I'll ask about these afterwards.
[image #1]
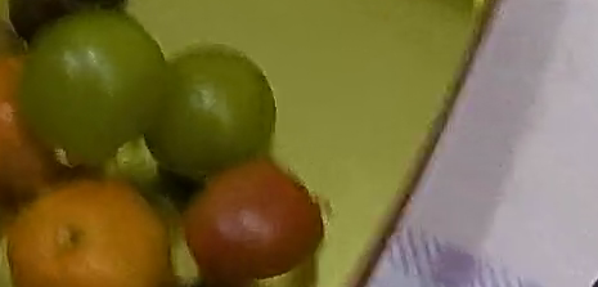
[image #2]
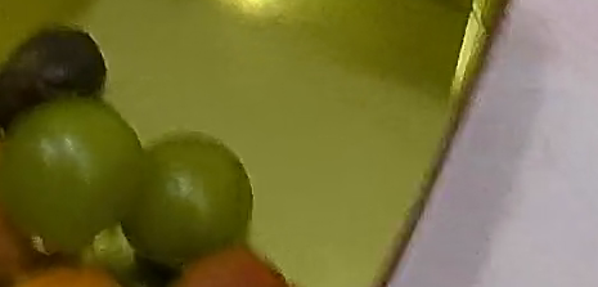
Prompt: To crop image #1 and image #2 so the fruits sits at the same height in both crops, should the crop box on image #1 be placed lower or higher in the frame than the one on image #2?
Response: higher

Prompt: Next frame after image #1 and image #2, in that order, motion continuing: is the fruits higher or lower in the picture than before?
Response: lower

